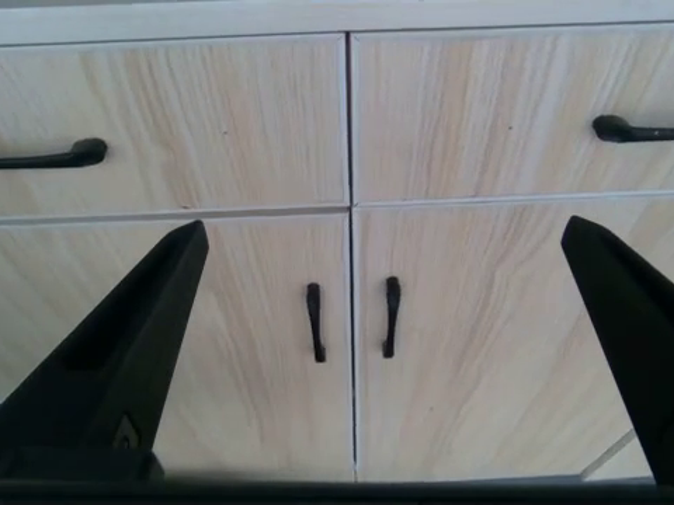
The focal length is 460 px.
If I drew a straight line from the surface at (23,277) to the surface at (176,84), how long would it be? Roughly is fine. 277 mm
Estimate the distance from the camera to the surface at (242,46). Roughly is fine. 267 mm
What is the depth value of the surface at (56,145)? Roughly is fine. 316 mm
